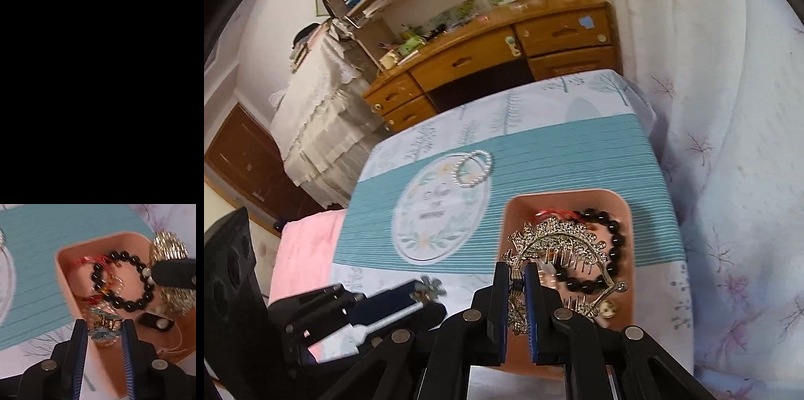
Can you tell how far the surface at (83, 268) is from the camera (metres)?
Answer: About 0.280 metres
Need depth of the surface at (34, 380) from the camera. Answer in metres.
Answer: About 0.071 metres
So how far away from us is the surface at (117, 283) in this picture (metres)?
Answer: About 0.278 metres
